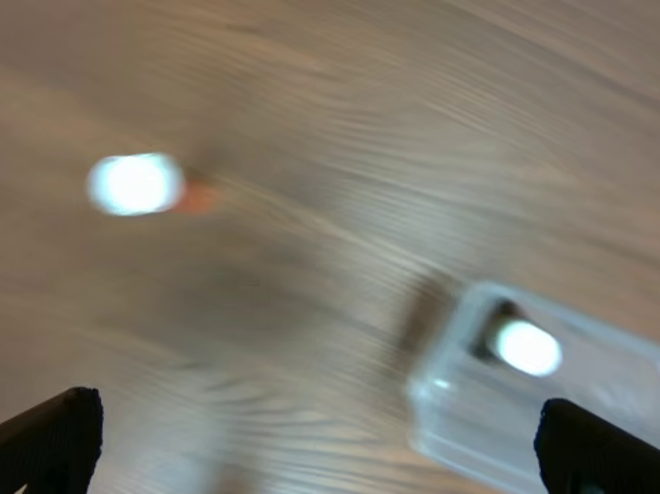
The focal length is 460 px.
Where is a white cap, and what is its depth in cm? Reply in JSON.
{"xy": [136, 183], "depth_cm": 25.9}
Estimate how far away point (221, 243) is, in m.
0.395
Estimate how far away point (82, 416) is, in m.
0.088
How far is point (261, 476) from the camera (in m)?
0.409
